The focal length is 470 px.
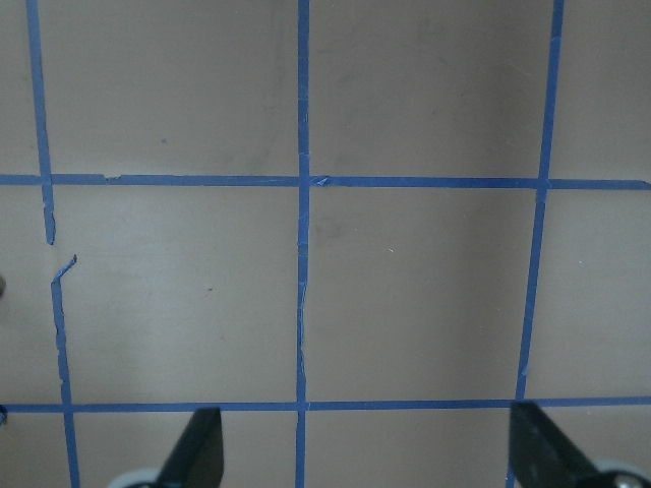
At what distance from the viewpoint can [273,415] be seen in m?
0.501

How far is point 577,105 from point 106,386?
54.9cm

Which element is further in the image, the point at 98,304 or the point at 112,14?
the point at 98,304

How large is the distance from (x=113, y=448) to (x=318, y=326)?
256 millimetres

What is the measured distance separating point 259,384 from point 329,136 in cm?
26.3

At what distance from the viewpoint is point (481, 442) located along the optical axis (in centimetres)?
51.9

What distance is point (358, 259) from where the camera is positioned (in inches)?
18.67

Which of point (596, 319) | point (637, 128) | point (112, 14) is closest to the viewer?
point (112, 14)

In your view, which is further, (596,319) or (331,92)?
(596,319)

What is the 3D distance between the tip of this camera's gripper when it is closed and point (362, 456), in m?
0.397

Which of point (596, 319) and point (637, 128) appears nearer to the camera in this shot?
point (637, 128)

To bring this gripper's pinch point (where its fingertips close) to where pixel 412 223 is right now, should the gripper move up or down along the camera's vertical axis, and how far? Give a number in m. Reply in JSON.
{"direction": "up", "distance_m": 0.080}

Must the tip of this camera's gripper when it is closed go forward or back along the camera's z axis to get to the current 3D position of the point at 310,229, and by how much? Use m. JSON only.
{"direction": "forward", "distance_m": 0.306}

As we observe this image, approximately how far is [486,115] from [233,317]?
1.046 feet

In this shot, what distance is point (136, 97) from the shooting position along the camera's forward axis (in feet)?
1.427

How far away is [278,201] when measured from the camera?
0.459 m

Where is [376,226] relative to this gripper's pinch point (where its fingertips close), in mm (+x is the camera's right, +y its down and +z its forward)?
(37, -77, 308)

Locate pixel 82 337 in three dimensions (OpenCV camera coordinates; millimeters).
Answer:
(-246, 92, 475)

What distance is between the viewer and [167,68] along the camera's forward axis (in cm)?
43.2

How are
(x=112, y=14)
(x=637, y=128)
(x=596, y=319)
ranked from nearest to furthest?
(x=112, y=14) → (x=637, y=128) → (x=596, y=319)

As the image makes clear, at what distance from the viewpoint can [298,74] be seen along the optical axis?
1.437 feet

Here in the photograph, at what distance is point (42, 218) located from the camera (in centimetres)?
45.1

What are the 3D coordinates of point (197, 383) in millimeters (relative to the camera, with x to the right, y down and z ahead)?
(-134, 143, 490)

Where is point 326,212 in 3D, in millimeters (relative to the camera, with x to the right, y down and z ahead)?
(-1, -32, 464)

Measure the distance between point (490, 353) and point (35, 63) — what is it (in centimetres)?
52.5

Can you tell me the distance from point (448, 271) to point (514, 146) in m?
0.138

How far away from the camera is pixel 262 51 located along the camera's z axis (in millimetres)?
433
